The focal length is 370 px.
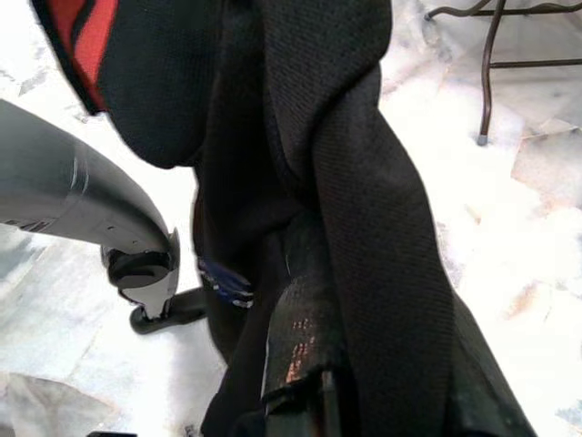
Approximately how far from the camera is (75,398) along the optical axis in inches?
27.21

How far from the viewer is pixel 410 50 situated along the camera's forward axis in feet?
4.208

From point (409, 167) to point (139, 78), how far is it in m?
0.071

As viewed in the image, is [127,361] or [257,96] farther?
[127,361]

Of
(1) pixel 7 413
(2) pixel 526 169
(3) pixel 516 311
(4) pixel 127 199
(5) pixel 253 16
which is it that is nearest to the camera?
(5) pixel 253 16

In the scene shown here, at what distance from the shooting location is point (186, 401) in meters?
0.693

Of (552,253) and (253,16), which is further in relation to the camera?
(552,253)

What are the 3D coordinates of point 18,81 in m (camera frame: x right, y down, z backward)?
(-0.854, -0.411, -1.139)

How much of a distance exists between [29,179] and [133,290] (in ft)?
0.816

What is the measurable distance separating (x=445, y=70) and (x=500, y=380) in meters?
1.363

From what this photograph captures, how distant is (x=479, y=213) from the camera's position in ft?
3.152

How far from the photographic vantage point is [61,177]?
30.5 centimetres

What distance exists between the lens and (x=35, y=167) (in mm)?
285

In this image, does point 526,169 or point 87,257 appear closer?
point 87,257

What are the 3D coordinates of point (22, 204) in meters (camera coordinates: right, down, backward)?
(-0.213, -0.007, -0.288)

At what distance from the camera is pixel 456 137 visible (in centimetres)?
108.7

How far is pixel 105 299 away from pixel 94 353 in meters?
0.108

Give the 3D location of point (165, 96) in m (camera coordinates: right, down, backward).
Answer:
(-0.032, -0.029, -0.092)

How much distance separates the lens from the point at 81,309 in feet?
2.502

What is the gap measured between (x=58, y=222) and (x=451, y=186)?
932 millimetres

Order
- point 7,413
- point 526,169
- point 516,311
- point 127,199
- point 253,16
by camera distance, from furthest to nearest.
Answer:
point 526,169 > point 516,311 > point 7,413 > point 127,199 > point 253,16

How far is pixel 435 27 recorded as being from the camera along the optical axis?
53.19 inches

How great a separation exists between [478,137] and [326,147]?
1.185 metres
